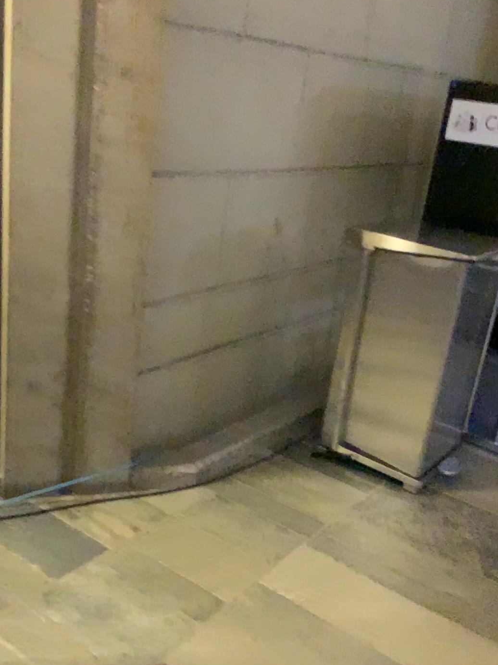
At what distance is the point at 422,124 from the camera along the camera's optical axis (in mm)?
3500

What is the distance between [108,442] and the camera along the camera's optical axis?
2.17 meters

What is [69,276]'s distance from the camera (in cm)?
193

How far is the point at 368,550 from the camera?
2.03m

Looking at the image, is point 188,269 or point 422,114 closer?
point 188,269

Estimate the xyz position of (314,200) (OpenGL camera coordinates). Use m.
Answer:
(0.25, 0.50, -2.92)

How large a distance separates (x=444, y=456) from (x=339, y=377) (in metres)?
0.49

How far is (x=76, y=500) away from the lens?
6.83 ft

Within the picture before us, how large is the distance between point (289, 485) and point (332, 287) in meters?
1.07

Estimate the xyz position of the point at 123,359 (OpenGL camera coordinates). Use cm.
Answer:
(-35, -8, -213)

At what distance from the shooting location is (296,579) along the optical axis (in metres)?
1.87

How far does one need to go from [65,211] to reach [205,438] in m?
0.93

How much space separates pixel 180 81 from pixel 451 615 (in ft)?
5.15

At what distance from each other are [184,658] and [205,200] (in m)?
1.37

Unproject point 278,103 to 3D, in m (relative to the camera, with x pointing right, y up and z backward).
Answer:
(0.10, 0.76, -2.56)

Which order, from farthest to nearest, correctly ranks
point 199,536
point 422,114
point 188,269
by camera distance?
1. point 422,114
2. point 188,269
3. point 199,536

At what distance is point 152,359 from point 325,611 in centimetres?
98

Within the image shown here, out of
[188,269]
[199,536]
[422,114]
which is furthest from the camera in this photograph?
[422,114]

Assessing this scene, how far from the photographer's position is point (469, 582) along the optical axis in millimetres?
1947

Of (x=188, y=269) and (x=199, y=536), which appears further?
(x=188, y=269)

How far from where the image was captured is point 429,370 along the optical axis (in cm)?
228

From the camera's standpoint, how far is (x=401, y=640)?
1.71 metres

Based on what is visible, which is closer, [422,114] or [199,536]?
[199,536]
